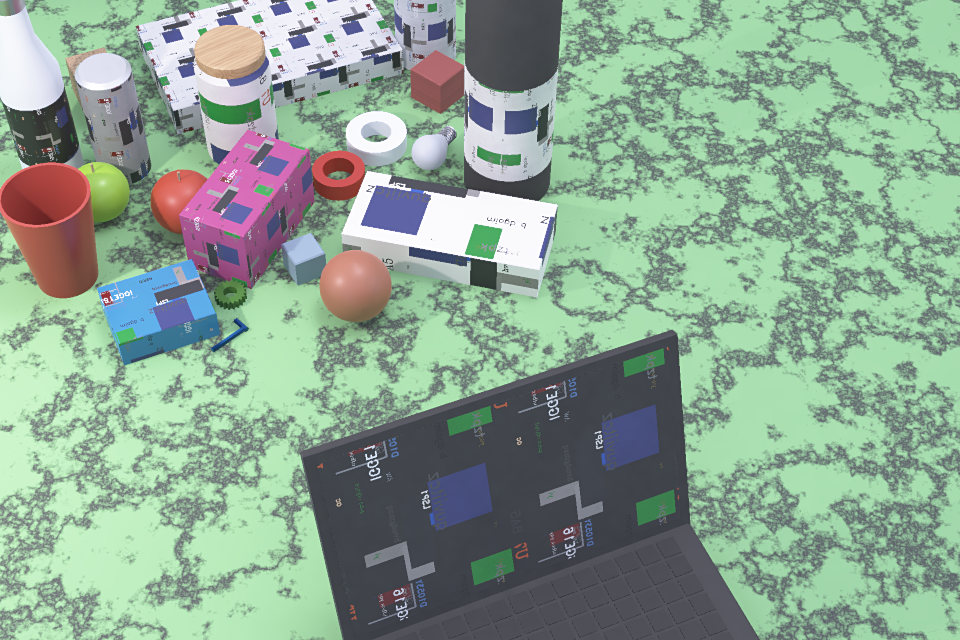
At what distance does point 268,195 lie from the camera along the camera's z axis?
4.567 ft

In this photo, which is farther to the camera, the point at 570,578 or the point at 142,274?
the point at 142,274

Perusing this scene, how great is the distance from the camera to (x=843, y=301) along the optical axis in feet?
4.640

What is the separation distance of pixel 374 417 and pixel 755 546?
348mm

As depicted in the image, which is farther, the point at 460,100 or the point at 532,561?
the point at 460,100

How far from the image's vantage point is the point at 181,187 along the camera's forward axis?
141.9 centimetres

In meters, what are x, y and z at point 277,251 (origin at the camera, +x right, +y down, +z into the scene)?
(-0.196, -0.066, 1.441)

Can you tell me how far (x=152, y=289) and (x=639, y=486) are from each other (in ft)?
1.607

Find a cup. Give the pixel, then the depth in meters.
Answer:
(59,243), 1.336 meters

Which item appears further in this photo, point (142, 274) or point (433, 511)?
point (142, 274)

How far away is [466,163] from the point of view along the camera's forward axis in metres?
1.478

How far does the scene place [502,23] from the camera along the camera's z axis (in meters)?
1.310

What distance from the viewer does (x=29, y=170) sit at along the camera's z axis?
1.360 metres

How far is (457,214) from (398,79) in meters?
0.255

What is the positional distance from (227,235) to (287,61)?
289 mm

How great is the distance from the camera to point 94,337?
1.372m

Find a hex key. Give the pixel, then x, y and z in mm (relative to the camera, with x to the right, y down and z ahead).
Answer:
(231, 336), at (-229, 15, 1369)

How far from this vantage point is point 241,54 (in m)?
1.426

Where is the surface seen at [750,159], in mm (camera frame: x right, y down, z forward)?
(280, -166, 1539)
